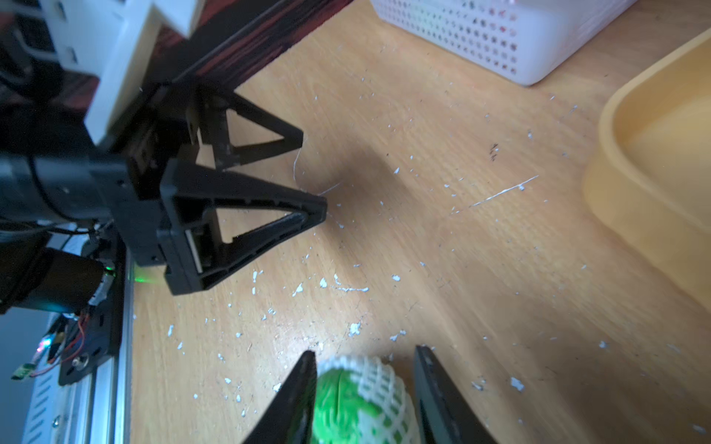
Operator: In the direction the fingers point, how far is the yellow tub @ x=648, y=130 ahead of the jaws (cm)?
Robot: 13.9
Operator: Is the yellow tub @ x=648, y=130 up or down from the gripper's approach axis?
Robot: up
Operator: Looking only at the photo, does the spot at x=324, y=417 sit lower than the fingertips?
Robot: yes
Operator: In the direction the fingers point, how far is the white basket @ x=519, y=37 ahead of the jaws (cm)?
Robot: 19.2
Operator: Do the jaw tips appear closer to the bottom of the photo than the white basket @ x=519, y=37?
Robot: yes
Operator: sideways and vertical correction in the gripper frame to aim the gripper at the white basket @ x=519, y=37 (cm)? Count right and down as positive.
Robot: [13.4, -12.3]
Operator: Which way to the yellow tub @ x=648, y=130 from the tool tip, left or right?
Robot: right
